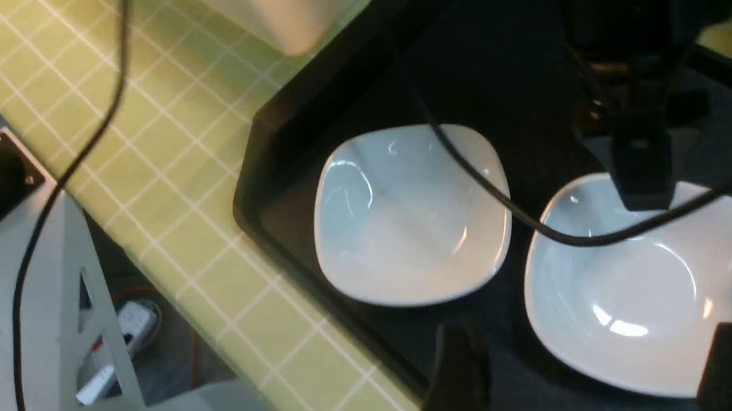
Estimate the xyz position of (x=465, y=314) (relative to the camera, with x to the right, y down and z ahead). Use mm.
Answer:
(64, 70, 353)

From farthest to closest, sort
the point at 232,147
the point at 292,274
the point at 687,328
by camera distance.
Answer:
the point at 232,147 → the point at 292,274 → the point at 687,328

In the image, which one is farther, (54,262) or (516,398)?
(54,262)

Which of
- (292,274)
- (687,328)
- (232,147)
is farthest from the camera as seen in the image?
(232,147)

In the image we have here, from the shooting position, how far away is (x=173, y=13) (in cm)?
52.9

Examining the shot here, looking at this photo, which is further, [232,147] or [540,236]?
[232,147]

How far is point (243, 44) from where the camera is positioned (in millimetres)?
493

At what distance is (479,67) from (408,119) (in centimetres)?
6.8

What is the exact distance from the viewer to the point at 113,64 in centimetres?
52.0

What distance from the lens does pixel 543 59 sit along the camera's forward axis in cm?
41.4

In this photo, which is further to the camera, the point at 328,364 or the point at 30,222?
the point at 30,222

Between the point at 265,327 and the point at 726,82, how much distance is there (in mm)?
355

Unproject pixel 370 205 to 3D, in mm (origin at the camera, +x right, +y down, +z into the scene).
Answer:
(4, 0, 396)

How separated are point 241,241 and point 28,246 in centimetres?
20.8

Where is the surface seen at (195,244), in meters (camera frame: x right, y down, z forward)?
(-0.129, 0.029, 0.423)

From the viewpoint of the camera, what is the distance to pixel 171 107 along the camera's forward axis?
0.48 meters

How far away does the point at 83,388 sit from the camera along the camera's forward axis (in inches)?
20.72

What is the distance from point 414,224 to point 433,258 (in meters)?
0.03

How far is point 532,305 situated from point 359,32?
0.24m

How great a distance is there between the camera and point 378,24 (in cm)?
42.9

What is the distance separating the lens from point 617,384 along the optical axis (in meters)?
0.30

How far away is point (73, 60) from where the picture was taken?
1.756 feet

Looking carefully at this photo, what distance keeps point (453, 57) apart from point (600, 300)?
215mm
